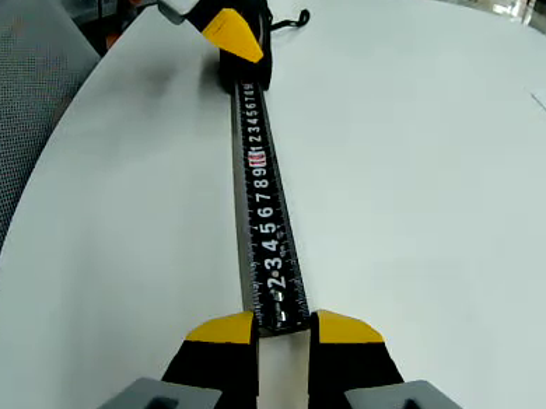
Operator: Determine whether the tape measure near [270, 268] is narrower than 10 millimetres.
Robot: No
Operator: Depth estimate for the tape measure near [270, 268], please. In mm, please. Use a full sentence.
Robot: In this image, the depth of the tape measure near [270, 268] is roughly 126 millimetres.
